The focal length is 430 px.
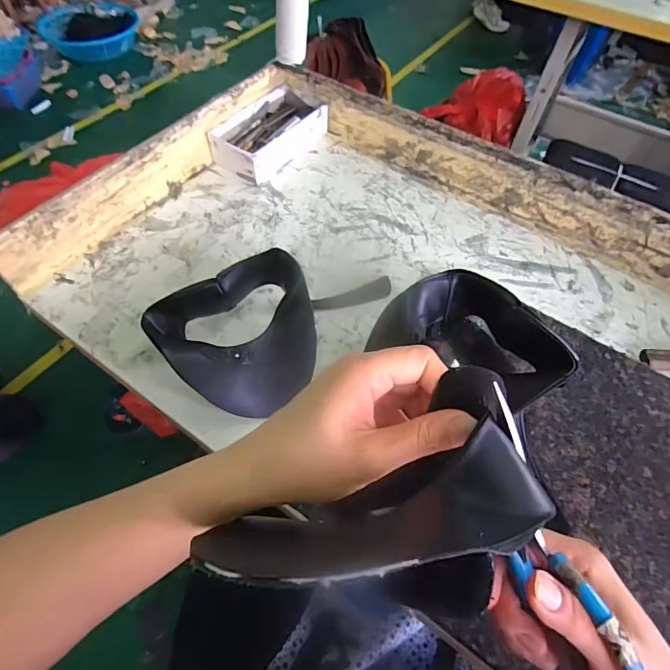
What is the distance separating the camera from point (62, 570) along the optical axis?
23.0cm

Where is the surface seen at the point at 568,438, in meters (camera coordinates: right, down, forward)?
(0.241, 0.106, 0.440)

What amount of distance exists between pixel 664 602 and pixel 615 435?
14.8 centimetres

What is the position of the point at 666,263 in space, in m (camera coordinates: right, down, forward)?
(0.458, -0.099, 0.590)

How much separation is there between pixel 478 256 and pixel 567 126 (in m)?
1.92

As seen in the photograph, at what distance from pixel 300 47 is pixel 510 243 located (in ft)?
1.60

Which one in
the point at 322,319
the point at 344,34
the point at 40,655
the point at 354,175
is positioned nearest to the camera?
the point at 40,655

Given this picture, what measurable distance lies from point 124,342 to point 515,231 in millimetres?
568

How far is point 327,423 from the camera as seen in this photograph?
21.7 centimetres

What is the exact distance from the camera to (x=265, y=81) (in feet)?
2.43

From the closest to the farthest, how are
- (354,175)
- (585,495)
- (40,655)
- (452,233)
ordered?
(40,655) → (585,495) → (452,233) → (354,175)

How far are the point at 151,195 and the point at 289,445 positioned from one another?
1.872 feet

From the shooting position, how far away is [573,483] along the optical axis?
41.4 centimetres

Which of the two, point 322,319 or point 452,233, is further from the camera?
point 452,233

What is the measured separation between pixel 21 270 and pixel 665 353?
0.80m

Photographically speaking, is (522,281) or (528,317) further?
(522,281)

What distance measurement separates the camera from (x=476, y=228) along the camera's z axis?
0.65 meters

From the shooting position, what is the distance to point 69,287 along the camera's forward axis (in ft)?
1.84

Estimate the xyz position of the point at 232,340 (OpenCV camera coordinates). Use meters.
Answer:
(-0.124, 0.007, 0.518)

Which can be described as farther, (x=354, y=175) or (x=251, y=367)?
(x=354, y=175)

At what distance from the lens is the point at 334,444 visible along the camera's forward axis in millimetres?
215

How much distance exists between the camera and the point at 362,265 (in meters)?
0.59

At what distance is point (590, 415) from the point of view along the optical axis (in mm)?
455
